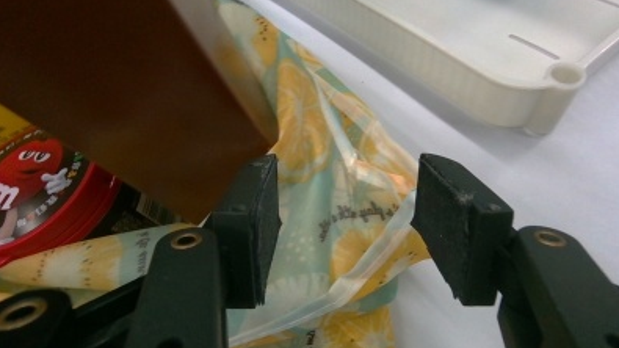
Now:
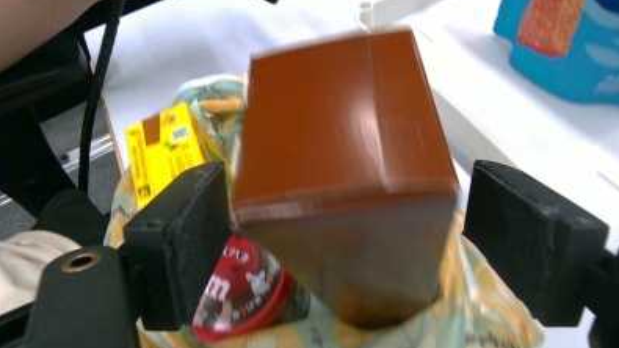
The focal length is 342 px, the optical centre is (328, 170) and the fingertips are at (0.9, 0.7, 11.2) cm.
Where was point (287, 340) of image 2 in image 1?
[102, 248]
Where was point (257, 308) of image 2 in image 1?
[51, 209]
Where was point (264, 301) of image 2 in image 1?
[60, 200]
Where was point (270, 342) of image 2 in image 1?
[78, 254]
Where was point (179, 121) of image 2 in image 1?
out of view
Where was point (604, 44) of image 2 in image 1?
out of view
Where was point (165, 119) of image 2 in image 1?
out of view
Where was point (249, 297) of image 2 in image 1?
[43, 199]
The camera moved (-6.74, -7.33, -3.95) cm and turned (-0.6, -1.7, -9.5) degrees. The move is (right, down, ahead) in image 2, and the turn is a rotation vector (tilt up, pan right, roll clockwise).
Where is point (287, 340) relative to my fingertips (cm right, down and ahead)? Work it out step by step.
In image 1: (102, 248)
Lens distortion: small
With the camera's turn undone = (102, 248) rotated by (0.6, 1.7, 9.5) degrees = (107, 206)
Disparity in x = 107 − 287 = -180 px
Pixels from centre = 107 − 328 = -221 px
Depth = (focal length × move right − pixels from centre × move ahead) / disparity = (342 × (-6.74) − (-221) × (-3.95)) / (-180) = (-2305.08 − 872.95) / (-180) = -3178.03 / (-180) = 17.7 cm
Right of the camera = (x − centre x) × depth / focal length = (287 − 328) × 17.7 / 342 = -2.1 cm
Down from the camera = (y − centre y) × depth / focal length = (340 − 170) × 17.7 / 342 = 8.8 cm
From the fingertips = (right, down, depth) − fingertips = (-2.1, 8.8, 17.7) − (0.9, 0.7, 11.2) = (-3.0, 8.1, 6.5) cm
Would the fingertips close on that exact spot? no
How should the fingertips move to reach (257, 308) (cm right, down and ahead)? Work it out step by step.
In image 1: (51, 209)
Lens distortion: small
With the camera's turn undone = (51, 209) rotated by (0.6, 1.7, 9.5) degrees = (65, 160)
Disparity in x = 65 − 257 = -192 px
Pixels from centre = 65 − 328 = -263 px
Depth = (focal length × move right − pixels from centre × move ahead) / disparity = (342 × (-6.74) − (-263) × (-3.95)) / (-192) = (-2305.08 − 1038.85) / (-192) = -3343.93 / (-192) = 17.4 cm
Right of the camera = (x − centre x) × depth / focal length = (257 − 328) × 17.4 / 342 = -3.6 cm
Down from the camera = (y − centre y) × depth / focal length = (308 − 170) × 17.4 / 342 = 7.0 cm
From the fingertips = (right, down, depth) − fingertips = (-3.6, 7.0, 17.4) − (0.9, 0.7, 11.2) = (-4.5, 6.3, 6.2) cm
Would the fingertips close on that exact spot? no
